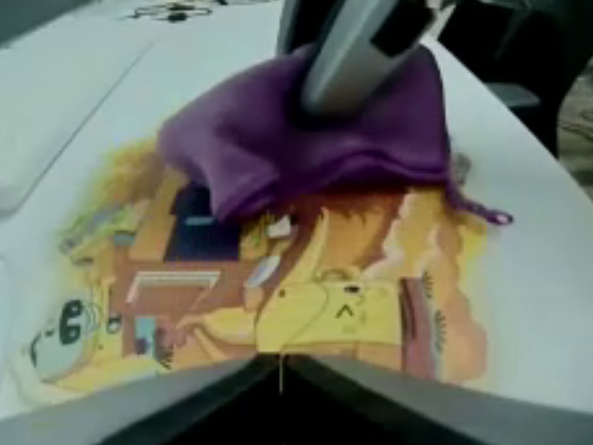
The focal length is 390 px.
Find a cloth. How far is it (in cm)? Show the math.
Pixel: (317, 133)
Edges: (159, 135), (449, 135)
Size in the image = 449 - 159 = 290 px
Actual size ≈ 14.3 cm
Distance from the camera = focal length × actual size / size in the image = 390 × 14.3 / 290 = 19.2 cm
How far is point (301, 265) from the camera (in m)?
0.152
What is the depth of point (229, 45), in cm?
41.5
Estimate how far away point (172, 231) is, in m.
0.173
